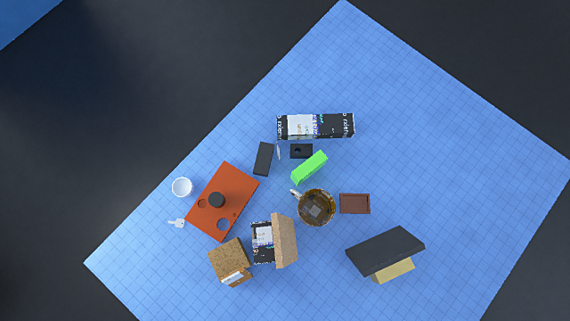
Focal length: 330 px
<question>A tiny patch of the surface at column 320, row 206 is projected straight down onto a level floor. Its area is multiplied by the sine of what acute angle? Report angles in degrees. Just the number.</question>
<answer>90</answer>
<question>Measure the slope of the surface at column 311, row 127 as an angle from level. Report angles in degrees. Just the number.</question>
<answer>0</answer>
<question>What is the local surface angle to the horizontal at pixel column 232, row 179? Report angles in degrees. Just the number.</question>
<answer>0</answer>
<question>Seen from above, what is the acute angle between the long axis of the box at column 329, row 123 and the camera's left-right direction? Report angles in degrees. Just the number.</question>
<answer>3</answer>
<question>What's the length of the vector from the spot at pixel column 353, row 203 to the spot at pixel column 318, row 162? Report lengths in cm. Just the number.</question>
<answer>16.5</answer>
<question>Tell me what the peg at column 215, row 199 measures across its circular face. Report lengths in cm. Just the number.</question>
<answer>4.1</answer>
